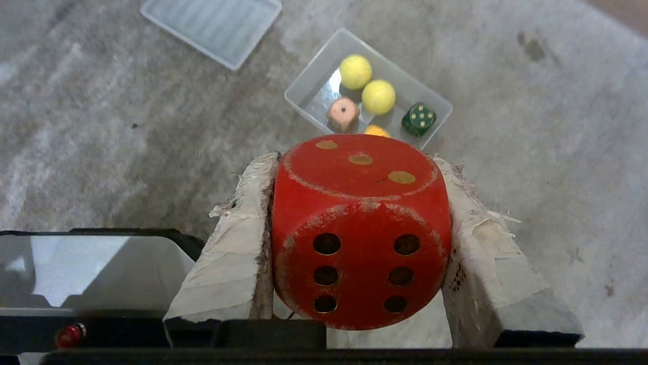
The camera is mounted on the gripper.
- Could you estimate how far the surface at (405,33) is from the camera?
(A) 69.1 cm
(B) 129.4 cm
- A
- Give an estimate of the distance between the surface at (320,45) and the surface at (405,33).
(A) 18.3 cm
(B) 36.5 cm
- A
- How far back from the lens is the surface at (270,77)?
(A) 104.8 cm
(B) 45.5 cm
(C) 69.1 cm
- C
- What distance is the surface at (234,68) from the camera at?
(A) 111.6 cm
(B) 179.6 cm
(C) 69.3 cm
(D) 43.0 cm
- C
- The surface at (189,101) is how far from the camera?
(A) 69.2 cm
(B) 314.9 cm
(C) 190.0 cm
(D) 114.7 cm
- A
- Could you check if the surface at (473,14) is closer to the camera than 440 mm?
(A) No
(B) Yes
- A
